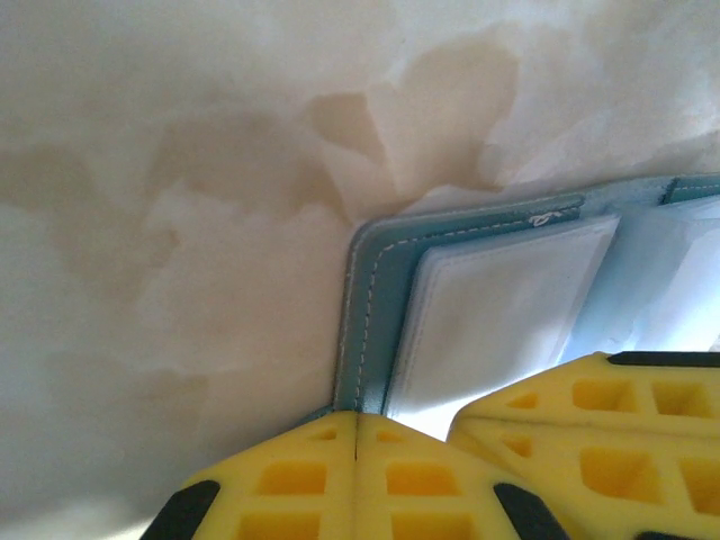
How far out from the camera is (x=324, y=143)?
0.06m

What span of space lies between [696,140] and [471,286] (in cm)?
9.4

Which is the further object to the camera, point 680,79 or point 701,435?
point 680,79

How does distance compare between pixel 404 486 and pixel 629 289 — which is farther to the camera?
pixel 629 289

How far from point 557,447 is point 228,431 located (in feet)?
0.19

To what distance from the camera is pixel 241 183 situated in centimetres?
5.7

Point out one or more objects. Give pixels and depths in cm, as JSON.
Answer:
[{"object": "pale credit card", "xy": [496, 316], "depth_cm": 9.5}]

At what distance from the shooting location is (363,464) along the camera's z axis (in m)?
0.07

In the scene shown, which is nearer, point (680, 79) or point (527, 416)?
point (527, 416)

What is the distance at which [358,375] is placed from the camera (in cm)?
8.7

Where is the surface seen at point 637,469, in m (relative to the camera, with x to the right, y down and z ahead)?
(0.046, 0.031, 0.070)

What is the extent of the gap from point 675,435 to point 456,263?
0.146ft

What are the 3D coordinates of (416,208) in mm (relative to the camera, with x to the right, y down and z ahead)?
(11, -11, 77)

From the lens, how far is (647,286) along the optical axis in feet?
0.37

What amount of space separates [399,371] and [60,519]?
62 mm

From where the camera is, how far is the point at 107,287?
0.05m

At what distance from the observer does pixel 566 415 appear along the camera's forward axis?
0.08 meters

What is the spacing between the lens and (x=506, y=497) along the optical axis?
2.37 inches
